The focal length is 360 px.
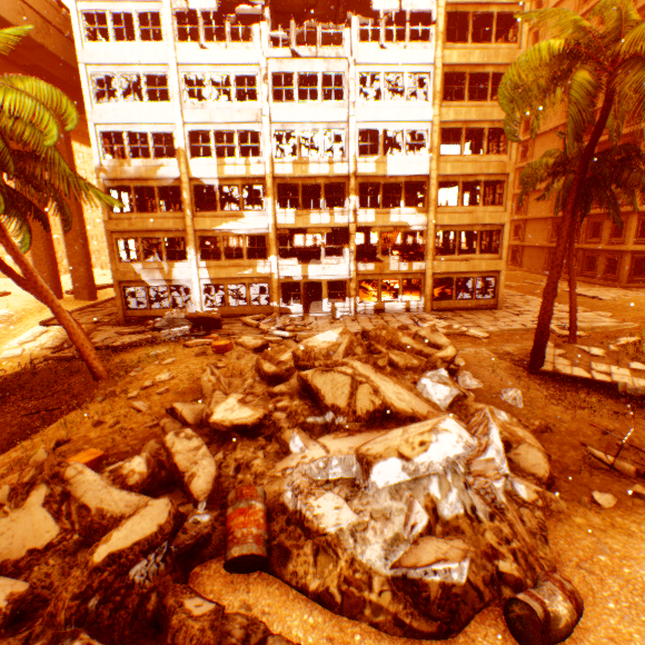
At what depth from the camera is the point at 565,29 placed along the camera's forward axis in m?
11.2

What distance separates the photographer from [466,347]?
53.9 feet

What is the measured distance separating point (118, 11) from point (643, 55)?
24.1m

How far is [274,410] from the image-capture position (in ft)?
25.6

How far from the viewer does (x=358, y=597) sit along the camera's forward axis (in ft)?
14.1

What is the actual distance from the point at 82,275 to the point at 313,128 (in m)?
23.4

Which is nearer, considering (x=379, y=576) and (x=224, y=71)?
(x=379, y=576)

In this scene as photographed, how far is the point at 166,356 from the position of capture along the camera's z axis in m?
14.1

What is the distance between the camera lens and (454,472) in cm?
566

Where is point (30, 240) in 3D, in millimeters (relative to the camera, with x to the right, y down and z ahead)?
(-10493, -2955, 12865)

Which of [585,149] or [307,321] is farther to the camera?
[307,321]

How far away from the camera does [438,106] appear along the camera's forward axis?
67.9 feet

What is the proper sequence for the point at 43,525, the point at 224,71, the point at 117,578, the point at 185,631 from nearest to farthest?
the point at 185,631, the point at 117,578, the point at 43,525, the point at 224,71

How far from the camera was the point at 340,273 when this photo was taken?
22.9 metres

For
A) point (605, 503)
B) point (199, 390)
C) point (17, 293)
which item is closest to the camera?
point (605, 503)

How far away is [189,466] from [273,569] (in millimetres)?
1957

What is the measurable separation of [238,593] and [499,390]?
365 inches

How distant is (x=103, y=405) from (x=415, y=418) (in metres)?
8.18

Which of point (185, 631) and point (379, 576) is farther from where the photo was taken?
point (379, 576)

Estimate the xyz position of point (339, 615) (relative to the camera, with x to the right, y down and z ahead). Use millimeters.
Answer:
(209, 3485, 4295)

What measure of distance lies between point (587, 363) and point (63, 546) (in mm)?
15422

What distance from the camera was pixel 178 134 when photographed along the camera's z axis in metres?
20.5

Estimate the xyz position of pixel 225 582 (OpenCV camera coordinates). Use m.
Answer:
(-1.22, 3.27, 4.55)
